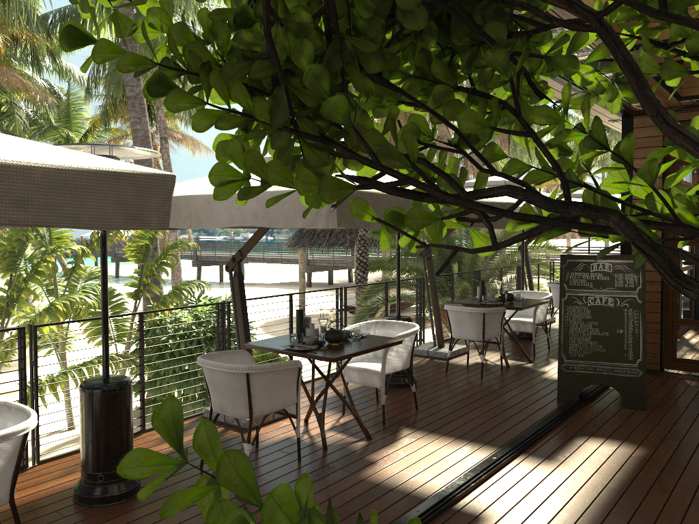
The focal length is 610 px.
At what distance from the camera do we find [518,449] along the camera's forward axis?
446 centimetres

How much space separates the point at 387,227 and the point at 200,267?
4795 cm

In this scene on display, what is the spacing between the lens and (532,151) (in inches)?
2020

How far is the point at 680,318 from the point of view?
6850 mm

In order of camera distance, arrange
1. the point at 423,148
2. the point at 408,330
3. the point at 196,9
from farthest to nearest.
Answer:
the point at 196,9
the point at 408,330
the point at 423,148

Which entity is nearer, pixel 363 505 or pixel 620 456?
pixel 363 505

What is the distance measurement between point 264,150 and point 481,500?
12.2 ft

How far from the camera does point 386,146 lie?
384mm

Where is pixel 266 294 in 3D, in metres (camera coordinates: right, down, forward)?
(-4.86, 2.58, 35.45)

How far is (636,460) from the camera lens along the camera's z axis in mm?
4293

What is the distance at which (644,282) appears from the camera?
571 cm

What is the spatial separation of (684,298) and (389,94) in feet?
24.4

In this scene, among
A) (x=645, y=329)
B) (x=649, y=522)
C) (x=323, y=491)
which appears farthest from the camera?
(x=645, y=329)

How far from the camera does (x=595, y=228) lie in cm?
33

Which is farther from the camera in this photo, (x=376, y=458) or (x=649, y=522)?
(x=376, y=458)

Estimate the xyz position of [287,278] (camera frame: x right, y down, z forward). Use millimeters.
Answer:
(-5307, 2345, 51424)

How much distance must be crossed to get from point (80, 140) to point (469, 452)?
32923 millimetres

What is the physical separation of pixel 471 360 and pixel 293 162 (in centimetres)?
748

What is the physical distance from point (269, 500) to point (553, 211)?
0.22 metres

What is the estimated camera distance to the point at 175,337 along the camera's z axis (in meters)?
10.9

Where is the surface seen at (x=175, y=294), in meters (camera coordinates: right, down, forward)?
(-2.97, 0.75, 10.35)

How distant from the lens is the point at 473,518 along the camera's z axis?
11.3 feet
